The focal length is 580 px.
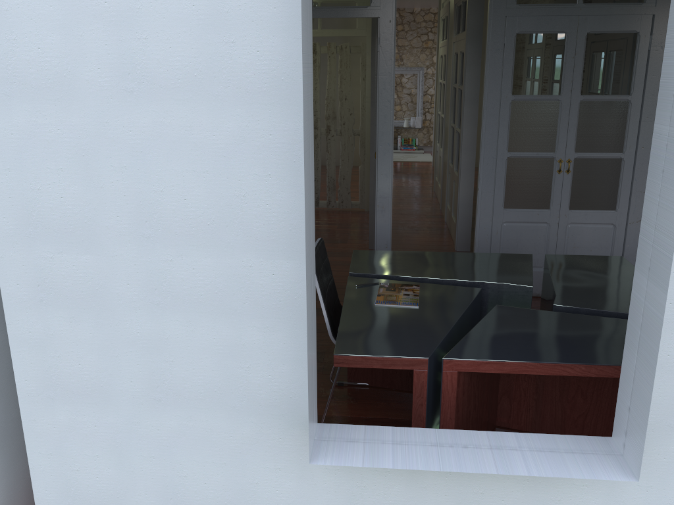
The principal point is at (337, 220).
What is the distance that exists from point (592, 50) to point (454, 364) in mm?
2950

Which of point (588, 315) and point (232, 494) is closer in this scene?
point (232, 494)

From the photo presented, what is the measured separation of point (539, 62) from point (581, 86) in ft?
1.20

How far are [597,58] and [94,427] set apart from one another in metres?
4.04

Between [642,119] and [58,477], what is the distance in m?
4.30

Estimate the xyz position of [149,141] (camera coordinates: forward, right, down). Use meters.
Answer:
(1.74, -0.56, -0.23)

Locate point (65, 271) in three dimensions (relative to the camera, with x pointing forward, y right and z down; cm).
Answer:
(187, -87, 17)

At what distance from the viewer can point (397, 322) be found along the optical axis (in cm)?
275

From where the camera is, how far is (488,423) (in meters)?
2.92

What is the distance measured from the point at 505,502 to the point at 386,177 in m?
2.95

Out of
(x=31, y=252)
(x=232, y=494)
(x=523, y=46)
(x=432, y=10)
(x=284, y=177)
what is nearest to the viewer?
(x=284, y=177)

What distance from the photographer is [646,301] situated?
163cm

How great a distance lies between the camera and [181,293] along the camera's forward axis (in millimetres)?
1859

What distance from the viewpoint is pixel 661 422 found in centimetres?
183

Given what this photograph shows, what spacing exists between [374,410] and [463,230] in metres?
3.04

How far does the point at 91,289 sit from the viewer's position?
6.18ft

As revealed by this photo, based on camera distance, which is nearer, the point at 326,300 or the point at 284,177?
the point at 284,177

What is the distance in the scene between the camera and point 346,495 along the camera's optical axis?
200cm

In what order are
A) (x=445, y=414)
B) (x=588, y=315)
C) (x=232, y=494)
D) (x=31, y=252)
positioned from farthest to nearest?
1. (x=588, y=315)
2. (x=445, y=414)
3. (x=232, y=494)
4. (x=31, y=252)

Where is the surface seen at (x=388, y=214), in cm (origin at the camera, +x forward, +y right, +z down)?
(468, 41, -4)

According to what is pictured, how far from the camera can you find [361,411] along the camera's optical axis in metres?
3.20

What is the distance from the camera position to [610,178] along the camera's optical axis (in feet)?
14.7

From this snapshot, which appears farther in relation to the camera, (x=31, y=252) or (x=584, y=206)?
(x=584, y=206)
